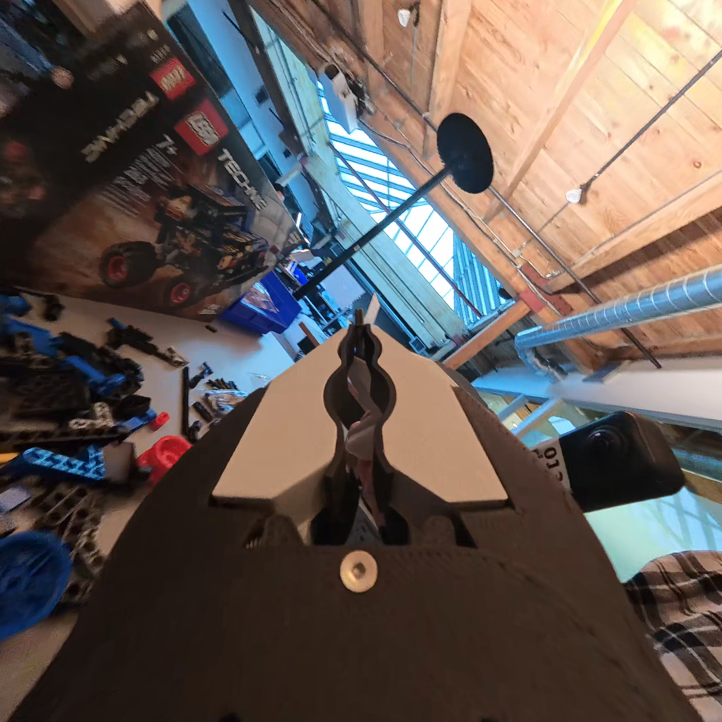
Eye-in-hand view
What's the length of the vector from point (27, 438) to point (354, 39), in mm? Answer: approximately 5725 millimetres
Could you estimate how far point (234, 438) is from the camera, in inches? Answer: approximately 3.1 inches
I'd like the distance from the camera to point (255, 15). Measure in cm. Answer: approximately 480.3 centimetres
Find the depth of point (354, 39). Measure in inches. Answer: approximately 156.4 inches
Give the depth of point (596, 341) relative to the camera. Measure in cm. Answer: approximately 392.6 centimetres
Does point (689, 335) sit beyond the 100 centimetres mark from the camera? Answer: yes
